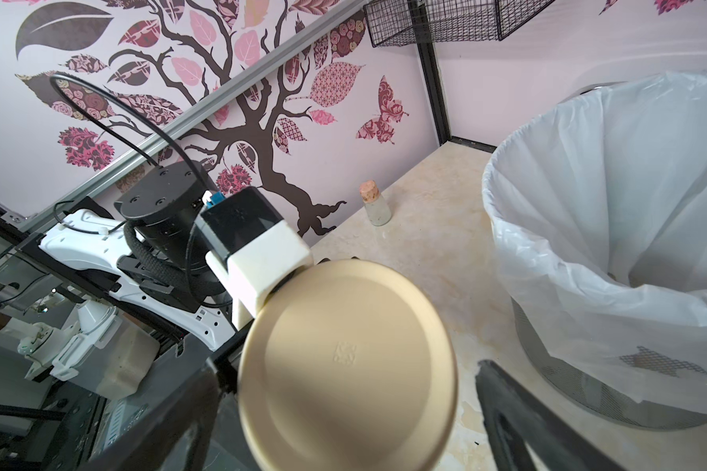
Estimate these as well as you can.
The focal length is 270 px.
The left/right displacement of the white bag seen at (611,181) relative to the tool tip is 32 cm to the right.
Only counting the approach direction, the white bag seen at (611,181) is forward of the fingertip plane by 26 cm.
